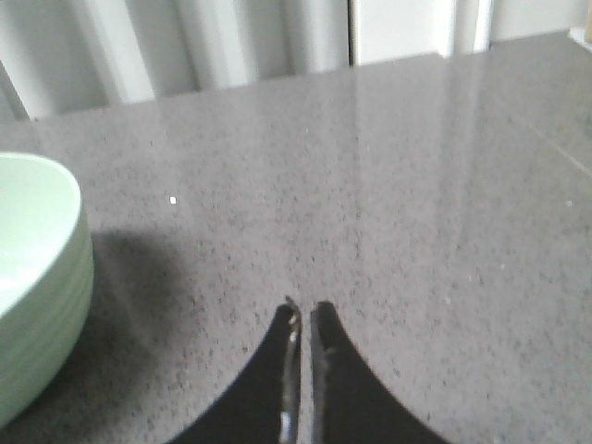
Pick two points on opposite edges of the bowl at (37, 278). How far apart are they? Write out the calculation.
Real span: about 13.4 cm
Edges: (47, 158), (47, 386)
Apparent span = 386 - 158 = 228 px
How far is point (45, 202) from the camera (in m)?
0.296
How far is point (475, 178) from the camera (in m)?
0.386
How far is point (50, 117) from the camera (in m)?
0.599
